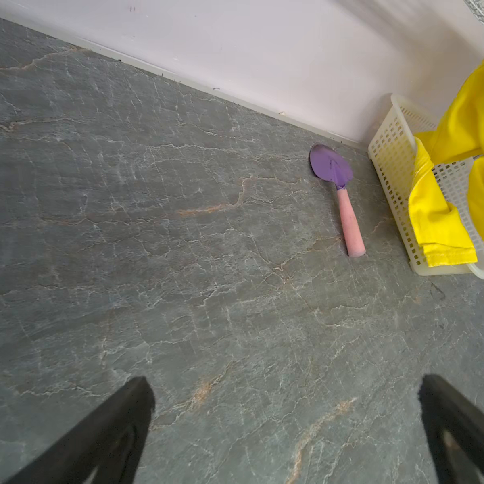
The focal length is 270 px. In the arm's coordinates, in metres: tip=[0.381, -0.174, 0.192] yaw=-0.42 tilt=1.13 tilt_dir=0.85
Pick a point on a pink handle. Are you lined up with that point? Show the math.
Pink handle: pixel (355, 246)
Spot straight below the gripper: (166, 411)
Gap right in the picture ≈ 0.221 m
Gap up in the picture ≈ 0.202 m
Picture right, in the arm's axes = (cos(yaw), sin(yaw)) = (cos(-0.42), sin(-0.42)) = (0.913, -0.408)
Picture up, in the arm's axes = (-sin(yaw), cos(yaw)) = (0.408, 0.913)
Move = gap right × picture right + gap up × picture up = 0.221 × (0.913, -0.408) + 0.202 × (0.408, 0.913) = (0.284, 0.094) m
Goal = tip + move = (0.381, -0.174) + (0.284, 0.094) = (0.665, -0.080) m
Length of the move = √(0.284² + 0.094²) = 0.299 m
Lined up (within 0.02 m)? 0.299 ≥ 0.02, so no
